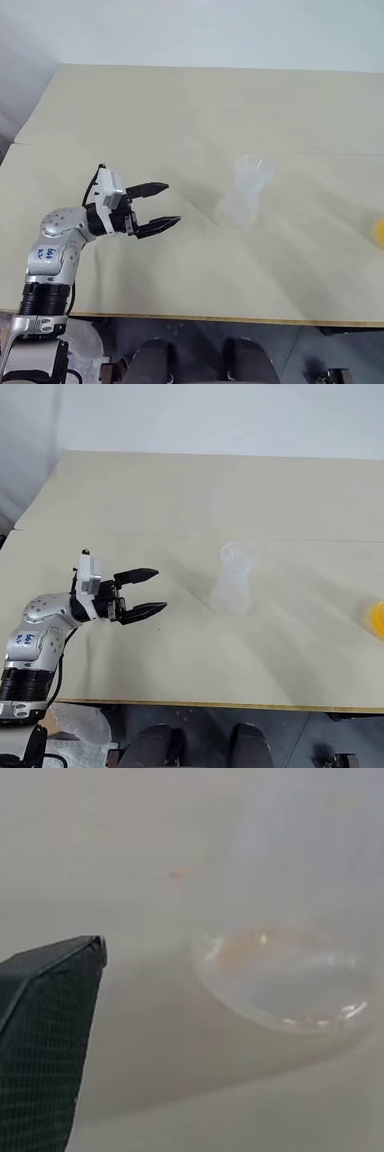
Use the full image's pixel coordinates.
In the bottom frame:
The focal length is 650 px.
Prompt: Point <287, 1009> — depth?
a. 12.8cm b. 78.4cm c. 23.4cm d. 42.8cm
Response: c. 23.4cm

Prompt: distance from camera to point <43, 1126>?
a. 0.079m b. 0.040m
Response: a. 0.079m

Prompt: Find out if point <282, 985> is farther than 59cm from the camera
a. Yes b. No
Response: b. No

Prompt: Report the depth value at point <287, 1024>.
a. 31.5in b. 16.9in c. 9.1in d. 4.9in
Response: c. 9.1in

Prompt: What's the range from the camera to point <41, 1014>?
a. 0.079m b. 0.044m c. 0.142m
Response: a. 0.079m

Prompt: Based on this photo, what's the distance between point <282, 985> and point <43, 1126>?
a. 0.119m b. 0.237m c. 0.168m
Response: c. 0.168m

